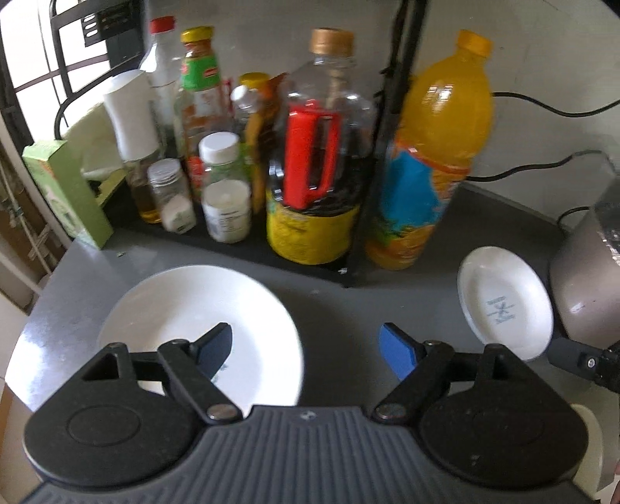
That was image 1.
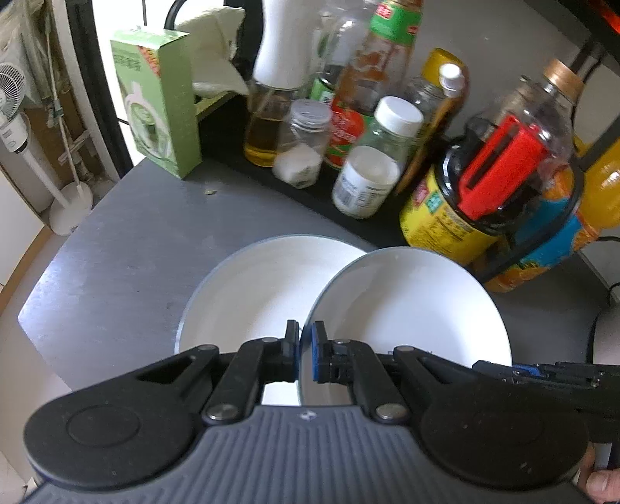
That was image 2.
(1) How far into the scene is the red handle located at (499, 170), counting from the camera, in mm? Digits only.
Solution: 170
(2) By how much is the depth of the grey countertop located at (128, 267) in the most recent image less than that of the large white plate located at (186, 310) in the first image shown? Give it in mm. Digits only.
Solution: 45
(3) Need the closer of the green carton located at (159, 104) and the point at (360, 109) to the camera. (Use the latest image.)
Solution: green carton located at (159, 104)
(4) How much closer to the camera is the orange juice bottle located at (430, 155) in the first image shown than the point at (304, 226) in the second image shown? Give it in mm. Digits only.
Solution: 83
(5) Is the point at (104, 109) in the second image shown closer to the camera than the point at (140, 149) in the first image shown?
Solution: No.
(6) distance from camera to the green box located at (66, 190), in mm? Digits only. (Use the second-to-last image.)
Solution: 245
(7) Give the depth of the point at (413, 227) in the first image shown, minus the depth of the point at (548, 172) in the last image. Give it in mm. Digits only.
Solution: 117
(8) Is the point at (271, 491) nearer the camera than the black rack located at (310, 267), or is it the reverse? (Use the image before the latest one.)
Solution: point at (271, 491)
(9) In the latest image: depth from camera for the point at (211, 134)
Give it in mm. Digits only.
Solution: 322
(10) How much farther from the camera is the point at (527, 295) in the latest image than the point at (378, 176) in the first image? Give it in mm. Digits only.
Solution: 122
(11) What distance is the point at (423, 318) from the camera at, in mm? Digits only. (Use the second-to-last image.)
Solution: 320
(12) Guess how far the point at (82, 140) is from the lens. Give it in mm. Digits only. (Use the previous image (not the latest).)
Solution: 298
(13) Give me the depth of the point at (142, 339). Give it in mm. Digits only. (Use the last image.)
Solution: 219
